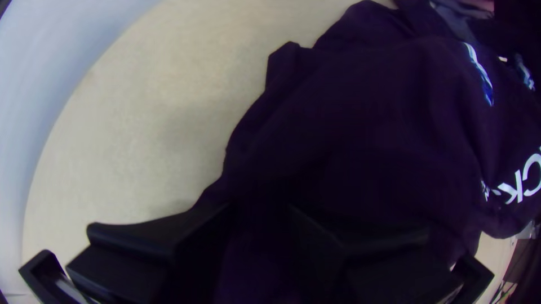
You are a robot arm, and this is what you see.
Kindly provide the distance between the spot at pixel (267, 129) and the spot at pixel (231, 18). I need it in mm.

119 mm

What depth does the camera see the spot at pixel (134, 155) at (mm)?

131 mm

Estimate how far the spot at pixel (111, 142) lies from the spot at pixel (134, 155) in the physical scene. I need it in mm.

36 mm

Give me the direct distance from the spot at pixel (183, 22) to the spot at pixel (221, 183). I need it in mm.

166 mm

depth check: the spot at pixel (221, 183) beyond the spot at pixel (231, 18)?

no

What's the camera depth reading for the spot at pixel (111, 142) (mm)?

137 mm

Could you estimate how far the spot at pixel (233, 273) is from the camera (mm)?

111 mm

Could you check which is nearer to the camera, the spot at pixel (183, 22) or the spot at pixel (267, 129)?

the spot at pixel (267, 129)

